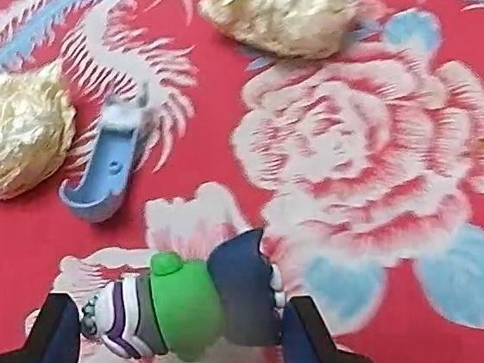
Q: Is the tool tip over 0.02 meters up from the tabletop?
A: yes
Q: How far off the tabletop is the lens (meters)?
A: 0.163
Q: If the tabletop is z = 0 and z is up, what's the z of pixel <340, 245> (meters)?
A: 0.000
